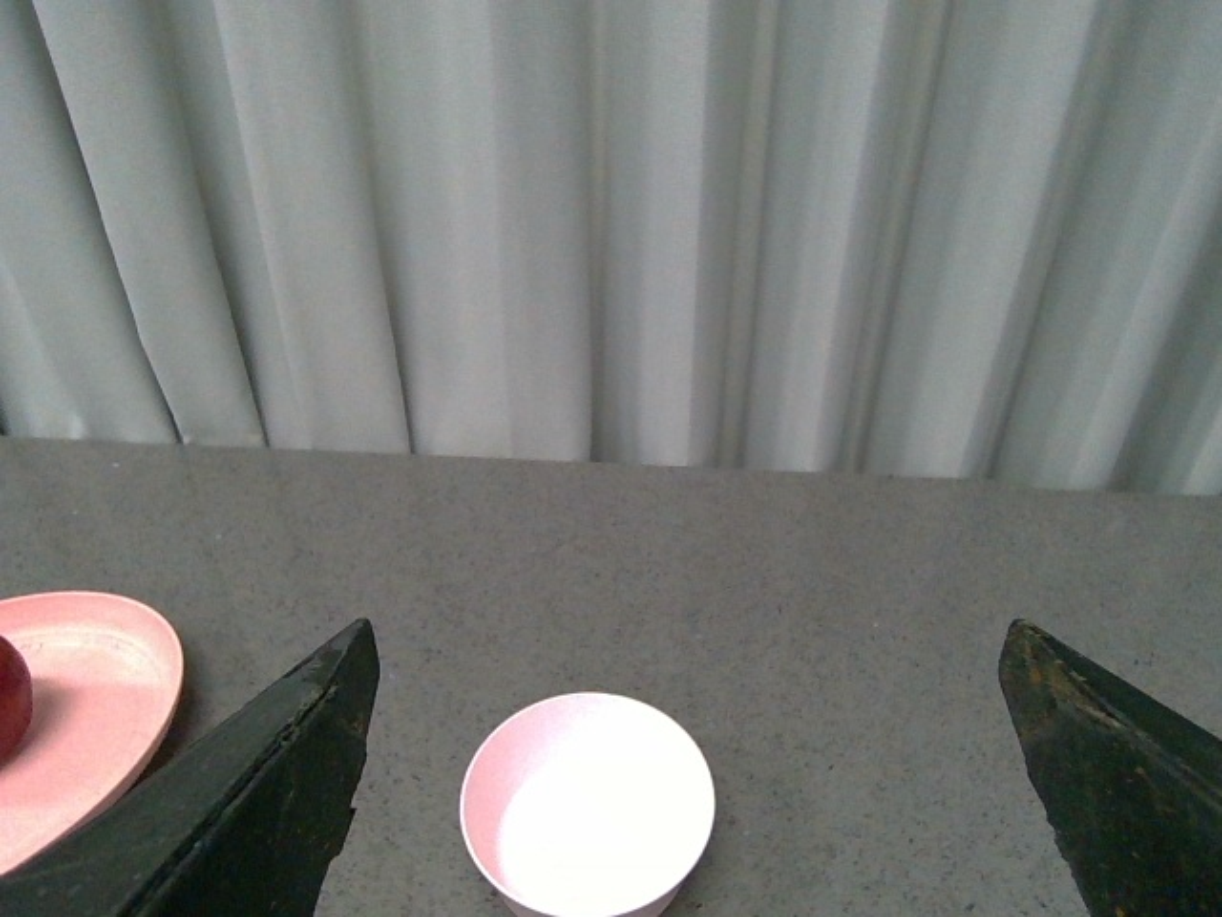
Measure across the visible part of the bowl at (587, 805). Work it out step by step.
Physical span ≈ 12.2 cm
Edges: (461, 804), (715, 804)
Span in pixels = 715 - 461 = 254 px
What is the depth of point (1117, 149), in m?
0.591
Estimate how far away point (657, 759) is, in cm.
40.5
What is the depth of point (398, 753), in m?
0.438
